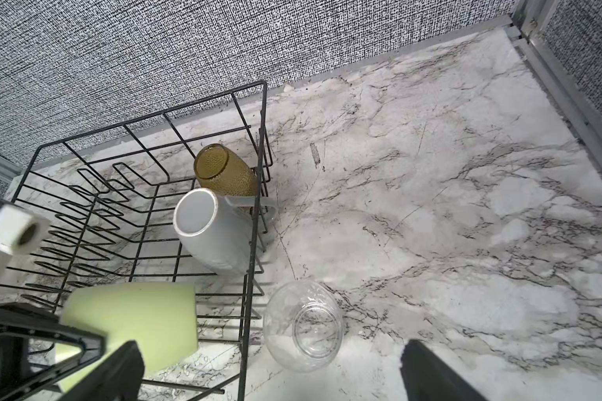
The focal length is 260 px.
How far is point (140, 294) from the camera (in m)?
0.243
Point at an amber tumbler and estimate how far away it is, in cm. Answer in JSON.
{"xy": [224, 174], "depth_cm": 32.0}
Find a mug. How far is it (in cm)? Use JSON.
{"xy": [211, 223], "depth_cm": 25.6}
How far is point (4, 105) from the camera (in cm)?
59.4
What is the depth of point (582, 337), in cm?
22.7
